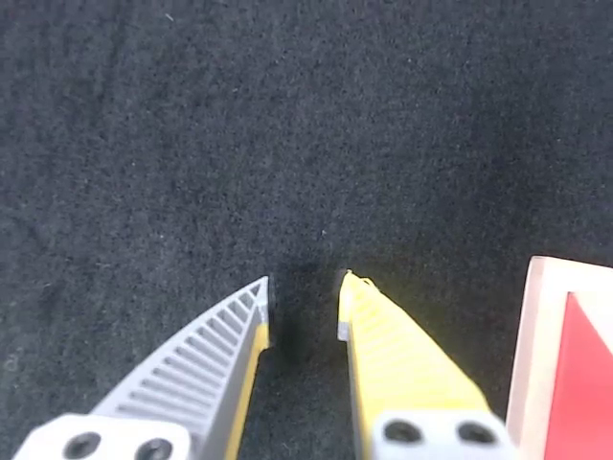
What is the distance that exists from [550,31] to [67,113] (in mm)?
166

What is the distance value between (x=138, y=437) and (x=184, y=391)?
1.6 centimetres

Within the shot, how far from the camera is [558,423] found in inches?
5.58

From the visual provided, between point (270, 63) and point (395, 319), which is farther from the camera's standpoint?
point (270, 63)

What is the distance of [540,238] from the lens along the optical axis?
154 millimetres

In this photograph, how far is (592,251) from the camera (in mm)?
155

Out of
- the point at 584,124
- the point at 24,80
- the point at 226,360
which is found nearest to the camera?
the point at 226,360

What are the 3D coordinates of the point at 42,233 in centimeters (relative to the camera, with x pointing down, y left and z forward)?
(0.3, 7.8, 13.4)

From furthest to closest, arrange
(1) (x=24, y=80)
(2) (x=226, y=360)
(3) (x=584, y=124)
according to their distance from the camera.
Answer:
(3) (x=584, y=124) → (1) (x=24, y=80) → (2) (x=226, y=360)

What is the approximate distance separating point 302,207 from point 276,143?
0.023 meters

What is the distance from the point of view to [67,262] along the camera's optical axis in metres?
0.135

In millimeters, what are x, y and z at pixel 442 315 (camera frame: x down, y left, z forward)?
(31, -50, 149)

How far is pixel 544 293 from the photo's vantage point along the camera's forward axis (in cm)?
14.5

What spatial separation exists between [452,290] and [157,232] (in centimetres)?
10.0

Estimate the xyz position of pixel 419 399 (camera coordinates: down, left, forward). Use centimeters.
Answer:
(3.4, -2.4, 8.6)

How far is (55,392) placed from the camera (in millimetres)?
134

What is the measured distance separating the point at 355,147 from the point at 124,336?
9.6 cm

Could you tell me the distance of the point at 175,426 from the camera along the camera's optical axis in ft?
0.235

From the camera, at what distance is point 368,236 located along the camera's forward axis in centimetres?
14.6

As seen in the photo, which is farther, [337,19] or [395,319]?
[337,19]

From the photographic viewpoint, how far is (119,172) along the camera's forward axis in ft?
0.449

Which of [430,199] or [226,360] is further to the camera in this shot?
[430,199]
